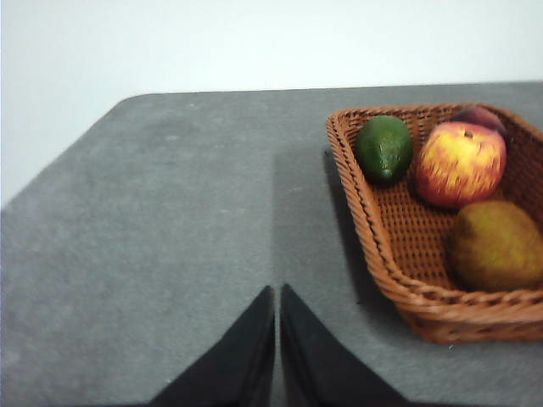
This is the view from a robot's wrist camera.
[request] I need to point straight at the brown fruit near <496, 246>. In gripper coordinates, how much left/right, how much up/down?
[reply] right by 134 millimetres, down by 38 millimetres
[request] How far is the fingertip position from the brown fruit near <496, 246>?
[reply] 178 millimetres
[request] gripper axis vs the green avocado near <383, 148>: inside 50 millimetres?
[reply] no
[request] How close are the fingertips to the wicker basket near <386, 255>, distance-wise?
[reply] 118 millimetres
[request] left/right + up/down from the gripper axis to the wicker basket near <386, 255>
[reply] right by 62 millimetres, down by 36 millimetres
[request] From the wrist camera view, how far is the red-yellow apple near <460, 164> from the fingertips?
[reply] 241 millimetres
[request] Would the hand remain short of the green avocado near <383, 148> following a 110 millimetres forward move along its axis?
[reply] yes
